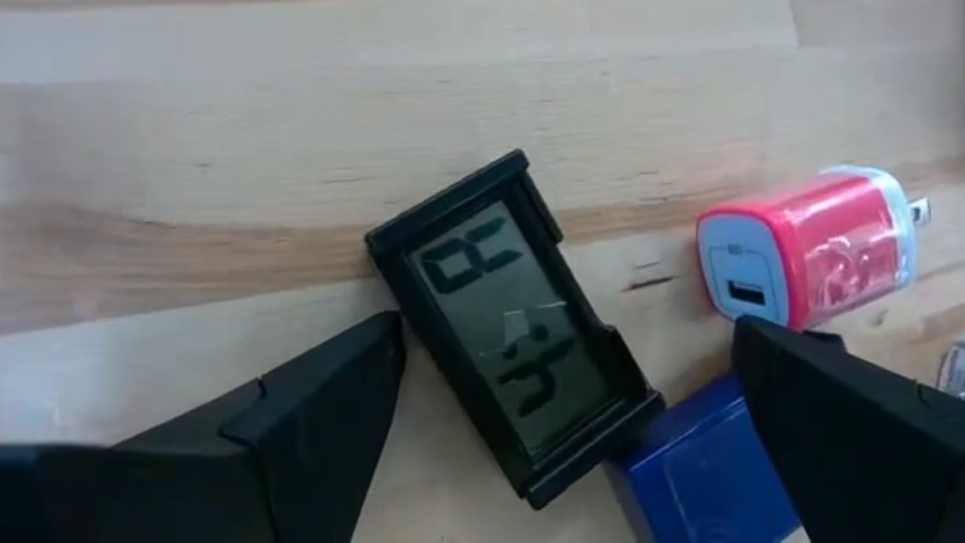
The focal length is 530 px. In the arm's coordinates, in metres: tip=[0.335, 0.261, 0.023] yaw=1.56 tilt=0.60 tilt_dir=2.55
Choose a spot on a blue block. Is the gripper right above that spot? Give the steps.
Blue block: pixel (709, 462)
Where the gripper would land: (566, 345)
Offset right in the picture ~ 0.026 m
Offset up in the picture ~ -0.023 m
Picture right, in the arm's axes = (cos(yaw), sin(yaw)) = (cos(1.56), sin(1.56)) = (0.011, 1.000)
Picture up, in the arm's axes = (-sin(yaw), cos(yaw)) = (-1.000, 0.011)
Move = offset right * picture right + offset up * picture up = 0.026 * (0.011, 1.000) + (-0.023) * (-1.000, 0.011) = (0.023, 0.026) m
Target = tip + move = (0.335, 0.261) + (0.023, 0.026) = (0.358, 0.287) m
Length of the move = sqrt(0.023**2 + 0.026**2) = 0.035 m
Lined up (within 0.02 m)? 0.035 >= 0.02, so no
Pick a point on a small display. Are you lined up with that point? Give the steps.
Small display: pixel (515, 348)
Where the gripper would land: (566, 345)
Offset right in the picture ~ -0.013 m
Offset up in the picture ~ 0.000 m
Picture right, in the arm's axes = (cos(yaw), sin(yaw)) = (cos(1.56), sin(1.56)) = (0.011, 1.000)
Picture up, in the arm's axes = (-sin(yaw), cos(yaw)) = (-1.000, 0.011)
Move = offset right * picture right + offset up * picture up = -0.013 * (0.011, 1.000) + 0.000 * (-1.000, 0.011) = (0.000, -0.013) m
Target = tip + move = (0.335, 0.261) + (0.000, -0.013) = (0.335, 0.248) m
Length of the move = sqrt(0.000**2 + (-0.013)**2) = 0.013 m
Lined up (within 0.02 m)? 0.013 < 0.02, so yes
